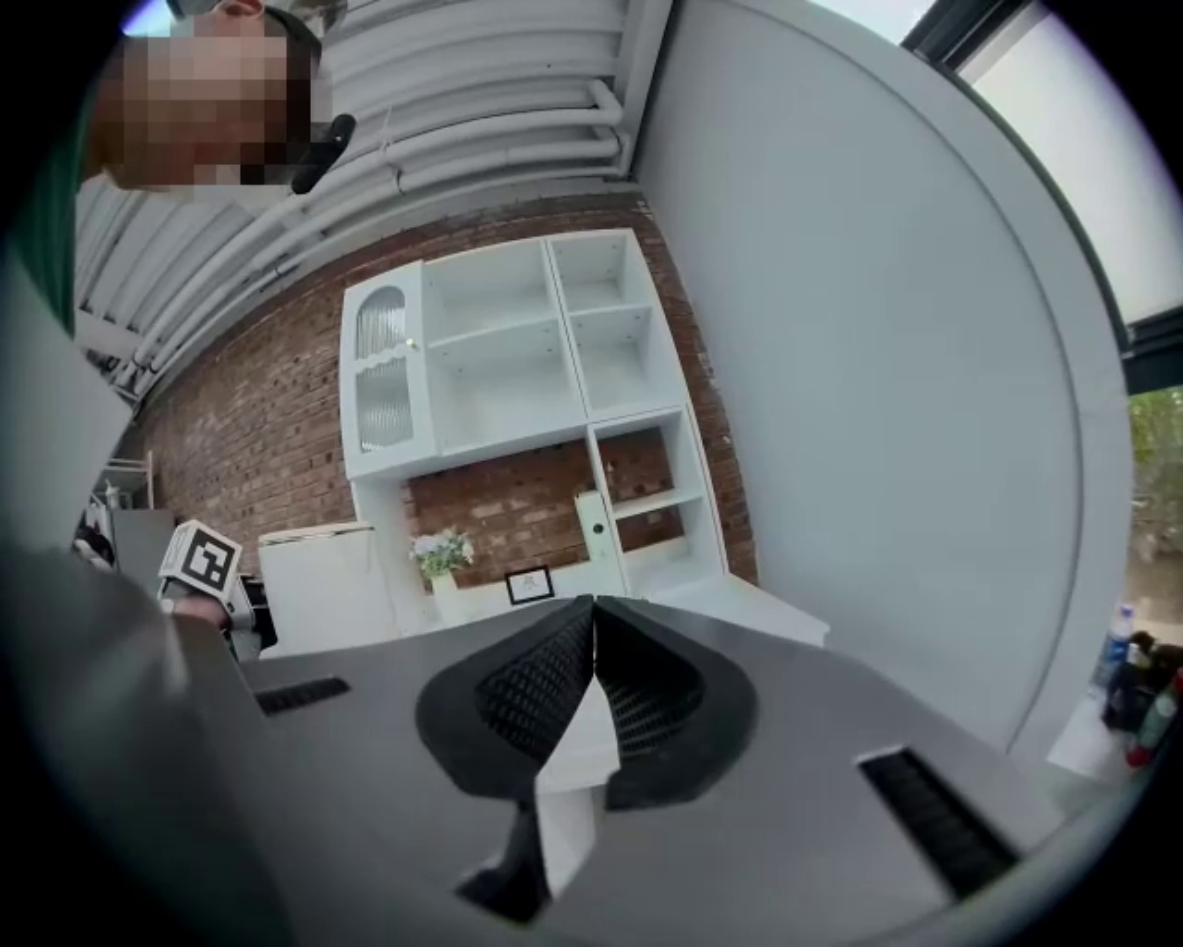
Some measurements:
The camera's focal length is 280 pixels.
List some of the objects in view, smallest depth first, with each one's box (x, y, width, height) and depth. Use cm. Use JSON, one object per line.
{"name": "flower in white vase", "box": [410, 529, 65, 50], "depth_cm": 72.3}
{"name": "white cabinet", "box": [340, 229, 386, 368], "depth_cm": 84.3}

